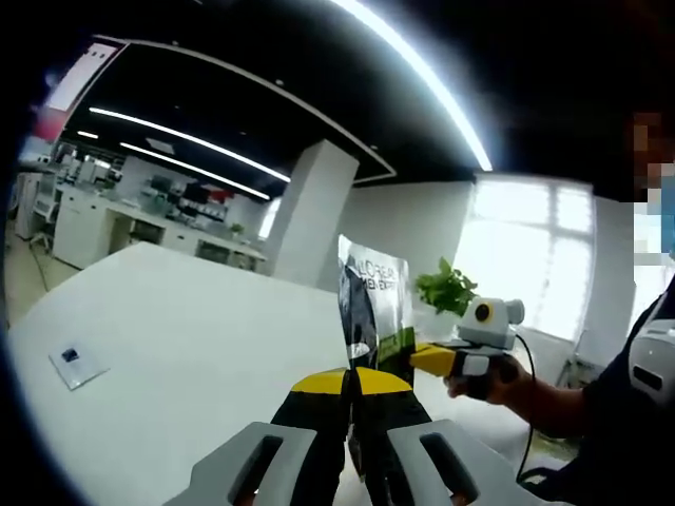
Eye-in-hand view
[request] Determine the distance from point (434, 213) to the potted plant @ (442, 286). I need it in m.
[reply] 2.174
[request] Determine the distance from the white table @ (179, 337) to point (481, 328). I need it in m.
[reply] 0.414
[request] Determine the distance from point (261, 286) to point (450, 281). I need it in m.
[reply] 0.890
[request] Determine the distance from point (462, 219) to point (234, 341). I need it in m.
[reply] 2.884
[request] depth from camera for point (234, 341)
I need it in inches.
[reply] 12.6
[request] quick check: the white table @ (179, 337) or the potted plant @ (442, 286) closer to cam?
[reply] white table
